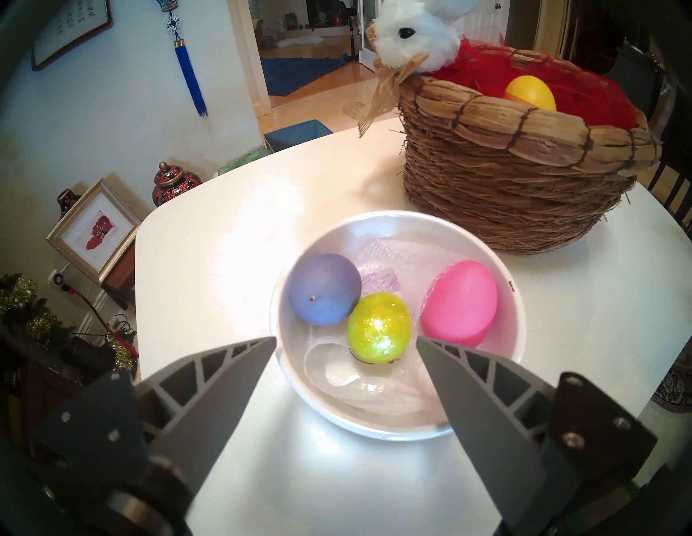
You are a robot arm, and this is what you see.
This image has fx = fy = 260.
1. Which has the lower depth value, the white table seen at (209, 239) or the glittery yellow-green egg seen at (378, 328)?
the glittery yellow-green egg
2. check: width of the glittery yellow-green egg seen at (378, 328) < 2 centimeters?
no
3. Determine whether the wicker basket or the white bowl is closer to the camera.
the white bowl
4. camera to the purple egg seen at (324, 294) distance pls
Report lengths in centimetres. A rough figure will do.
14 centimeters
